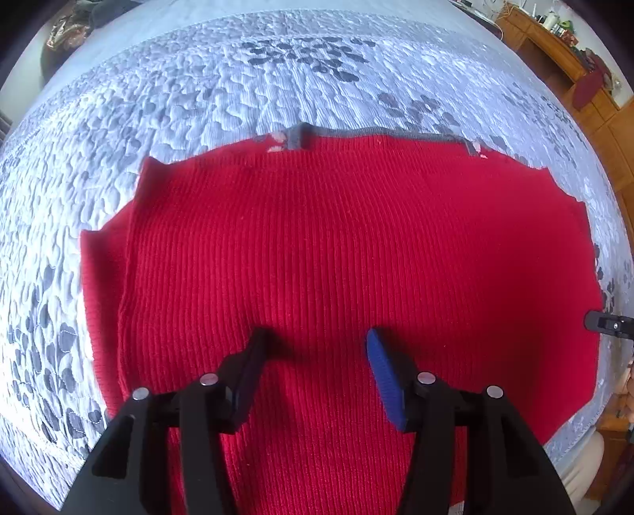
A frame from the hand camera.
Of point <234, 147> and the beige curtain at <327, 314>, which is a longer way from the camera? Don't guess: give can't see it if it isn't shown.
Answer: can't see it
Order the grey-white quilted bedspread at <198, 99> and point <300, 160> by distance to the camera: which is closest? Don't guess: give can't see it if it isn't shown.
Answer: Point <300, 160> is closer to the camera.
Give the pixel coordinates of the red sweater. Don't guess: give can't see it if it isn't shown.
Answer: <357, 246>
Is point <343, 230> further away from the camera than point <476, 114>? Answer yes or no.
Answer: No
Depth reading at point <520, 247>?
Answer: Roughly 13.9 cm.
